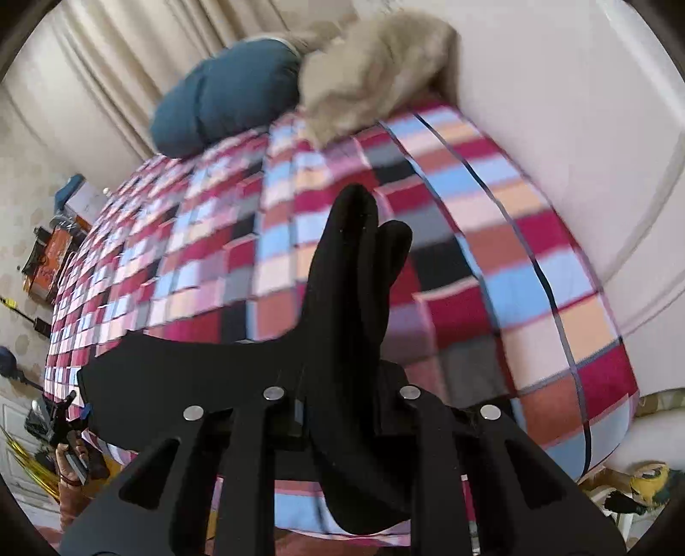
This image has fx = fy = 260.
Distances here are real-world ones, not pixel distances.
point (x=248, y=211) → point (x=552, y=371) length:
0.505 m
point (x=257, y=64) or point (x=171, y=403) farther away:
Point (x=257, y=64)
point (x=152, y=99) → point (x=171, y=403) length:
1.697 m
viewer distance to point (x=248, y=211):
0.454 m
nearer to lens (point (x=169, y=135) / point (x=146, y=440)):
Point (x=146, y=440)
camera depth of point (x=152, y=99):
1.000 m
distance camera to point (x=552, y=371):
0.170 m
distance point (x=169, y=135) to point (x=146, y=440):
0.841 m
